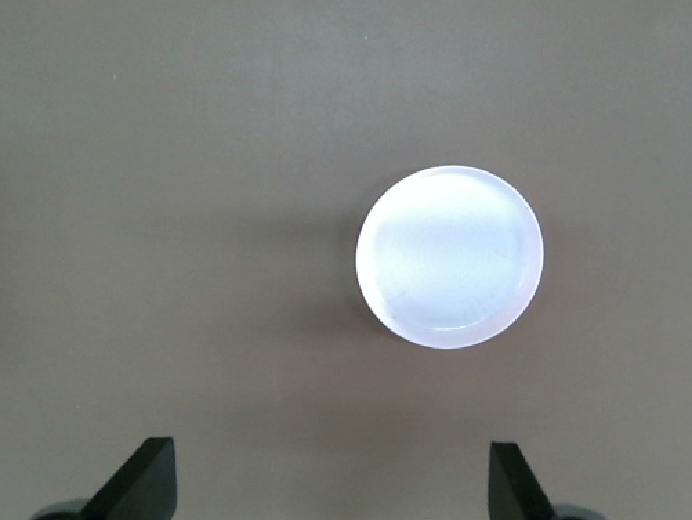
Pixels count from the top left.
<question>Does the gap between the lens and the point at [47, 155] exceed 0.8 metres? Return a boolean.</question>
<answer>False</answer>
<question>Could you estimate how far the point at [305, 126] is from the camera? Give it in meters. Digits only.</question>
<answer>0.521</answer>
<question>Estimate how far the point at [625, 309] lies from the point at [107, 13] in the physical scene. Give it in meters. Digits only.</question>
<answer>0.589</answer>
